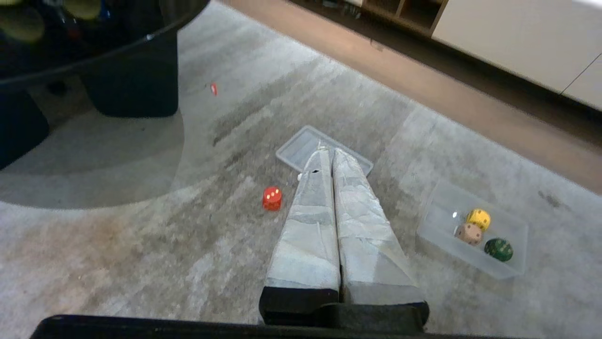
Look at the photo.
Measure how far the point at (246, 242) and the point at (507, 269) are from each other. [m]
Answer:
About 0.678m, straight-line.
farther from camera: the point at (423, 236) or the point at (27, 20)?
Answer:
It would be the point at (423, 236).
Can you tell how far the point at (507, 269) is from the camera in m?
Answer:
I'd say 0.781m.
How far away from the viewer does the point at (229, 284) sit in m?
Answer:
It's about 0.700m away.
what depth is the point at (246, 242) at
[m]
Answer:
That's 0.769m.
